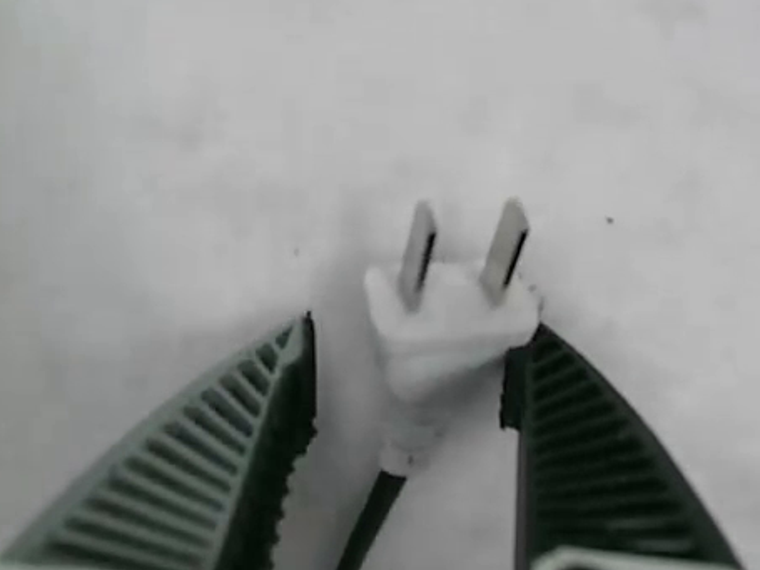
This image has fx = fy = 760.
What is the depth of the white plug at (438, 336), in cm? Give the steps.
Actual span: about 2.2 cm
Endpoints: (378, 342), (534, 328)
Apparent span = sqrt((534 - 378)^2 + (342 - 328)^2) = 157 px
Depth = focal length * actual span / apparent span = 760 * 2.2 / 157 = 10.6 cm
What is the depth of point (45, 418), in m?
0.15
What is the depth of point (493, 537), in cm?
14.9
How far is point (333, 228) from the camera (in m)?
0.13
